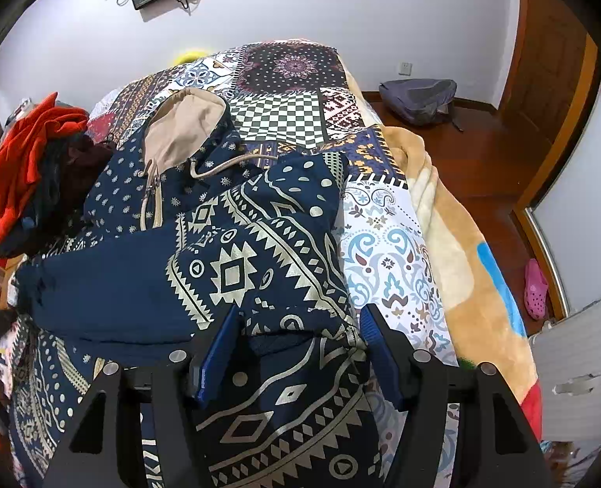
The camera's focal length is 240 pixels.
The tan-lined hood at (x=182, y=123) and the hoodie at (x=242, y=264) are 28.3 cm apart.
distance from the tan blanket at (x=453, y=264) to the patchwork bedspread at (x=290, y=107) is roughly 36.9 cm
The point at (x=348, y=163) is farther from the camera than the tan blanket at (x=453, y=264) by 3.8 cm.
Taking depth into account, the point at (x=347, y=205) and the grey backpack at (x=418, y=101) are 121.4 cm apart.
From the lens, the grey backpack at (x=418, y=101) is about 97.6 cm away.
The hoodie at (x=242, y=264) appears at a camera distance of 12.3 cm.
